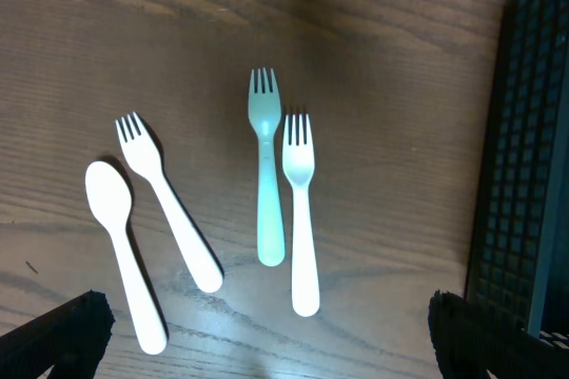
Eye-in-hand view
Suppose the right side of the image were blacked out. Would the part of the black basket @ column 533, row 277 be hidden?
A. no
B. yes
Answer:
B.
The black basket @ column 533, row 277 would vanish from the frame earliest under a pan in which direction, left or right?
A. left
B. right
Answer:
A.
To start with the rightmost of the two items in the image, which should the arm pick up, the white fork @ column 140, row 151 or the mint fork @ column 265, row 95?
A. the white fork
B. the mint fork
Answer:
B.
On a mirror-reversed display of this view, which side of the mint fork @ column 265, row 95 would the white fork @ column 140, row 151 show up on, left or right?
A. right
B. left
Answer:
A.
